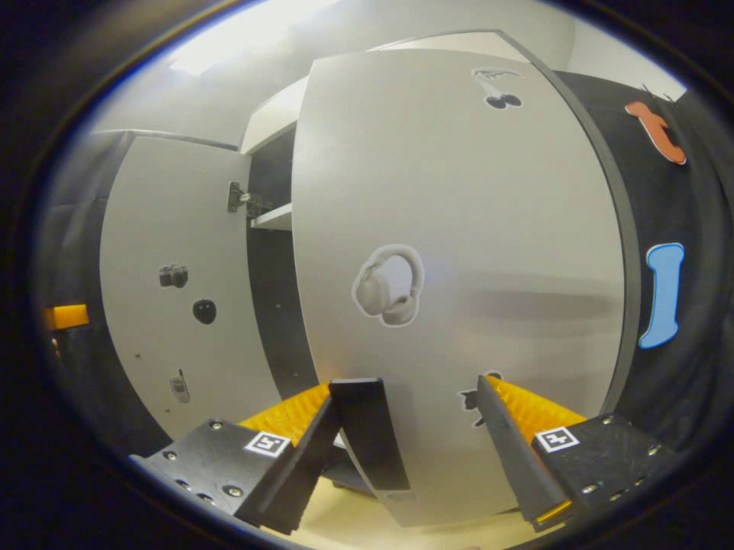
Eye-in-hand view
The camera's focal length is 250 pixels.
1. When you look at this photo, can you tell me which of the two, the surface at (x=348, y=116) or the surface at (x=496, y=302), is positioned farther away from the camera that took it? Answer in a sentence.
The surface at (x=348, y=116) lies farther out.
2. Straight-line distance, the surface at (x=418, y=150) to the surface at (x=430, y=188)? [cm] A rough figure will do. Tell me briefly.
3 cm
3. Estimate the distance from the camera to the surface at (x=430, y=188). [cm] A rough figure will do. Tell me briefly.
14 cm from the camera.
